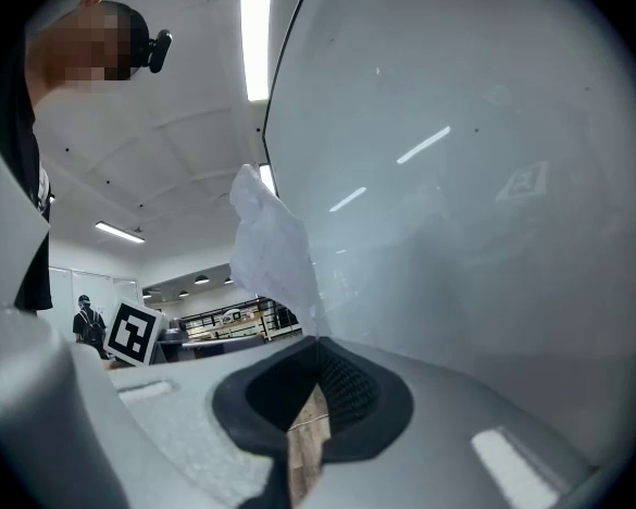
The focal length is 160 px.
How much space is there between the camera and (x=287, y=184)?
0.423 m

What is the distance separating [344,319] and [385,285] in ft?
0.457

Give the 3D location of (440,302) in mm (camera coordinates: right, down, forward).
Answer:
(111, 44, 125)

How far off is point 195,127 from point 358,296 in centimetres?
345.8

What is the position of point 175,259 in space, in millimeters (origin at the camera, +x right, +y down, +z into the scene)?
(-4058, 133, 3804)

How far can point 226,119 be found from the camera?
2.022 metres

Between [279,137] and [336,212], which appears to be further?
[279,137]

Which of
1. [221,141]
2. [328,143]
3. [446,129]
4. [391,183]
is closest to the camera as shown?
[446,129]

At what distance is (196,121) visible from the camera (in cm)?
184.0

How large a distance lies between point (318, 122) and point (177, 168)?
12.580ft

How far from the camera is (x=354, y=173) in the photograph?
0.191 metres

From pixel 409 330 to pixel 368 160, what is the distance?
0.197 m

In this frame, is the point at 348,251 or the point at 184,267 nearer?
the point at 348,251

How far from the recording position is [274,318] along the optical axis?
444.7cm

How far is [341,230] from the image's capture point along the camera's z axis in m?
0.243

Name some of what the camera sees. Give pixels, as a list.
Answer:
- sheet (273, 249)

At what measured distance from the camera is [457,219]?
0.336ft

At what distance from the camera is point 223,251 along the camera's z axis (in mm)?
4113
